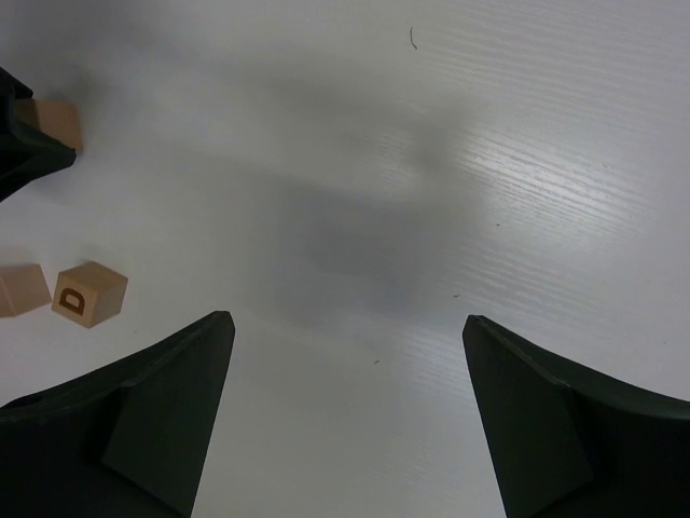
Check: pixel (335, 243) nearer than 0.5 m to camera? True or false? true
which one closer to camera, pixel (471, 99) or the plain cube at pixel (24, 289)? Pixel (471, 99) sits closer.
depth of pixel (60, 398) The camera is 76 mm from pixel (60, 398).
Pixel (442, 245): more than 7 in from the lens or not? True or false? true
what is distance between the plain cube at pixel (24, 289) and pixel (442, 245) I'd say 288 mm.
